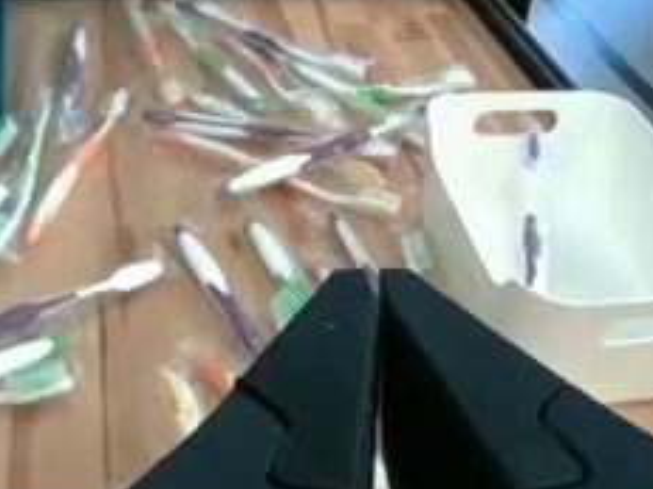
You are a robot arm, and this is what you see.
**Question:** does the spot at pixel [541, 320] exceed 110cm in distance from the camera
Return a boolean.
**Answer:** False

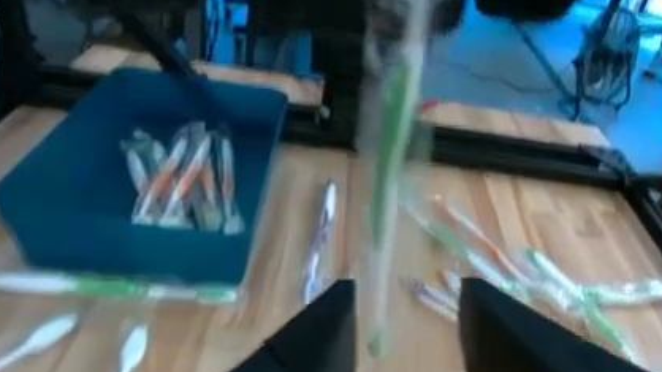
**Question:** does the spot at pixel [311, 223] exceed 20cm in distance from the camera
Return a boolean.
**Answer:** True

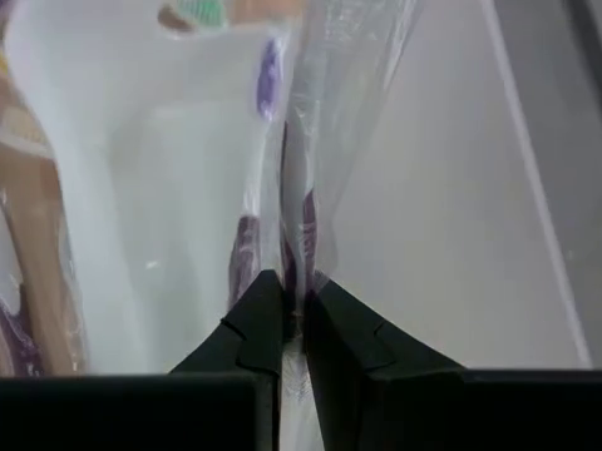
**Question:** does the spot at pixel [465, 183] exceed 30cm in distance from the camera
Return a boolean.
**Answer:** False

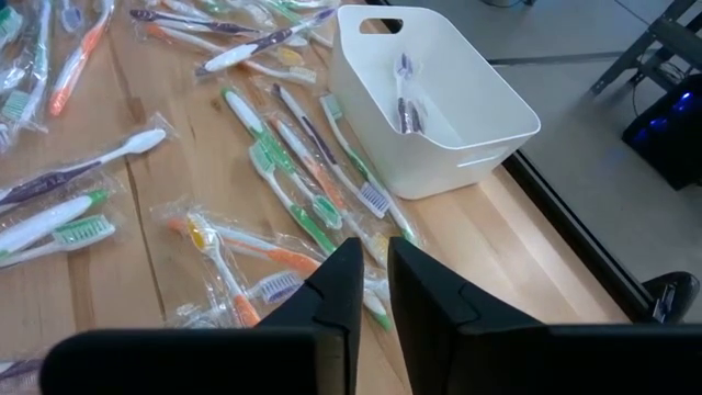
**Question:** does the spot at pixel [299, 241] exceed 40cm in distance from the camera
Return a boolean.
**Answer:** False

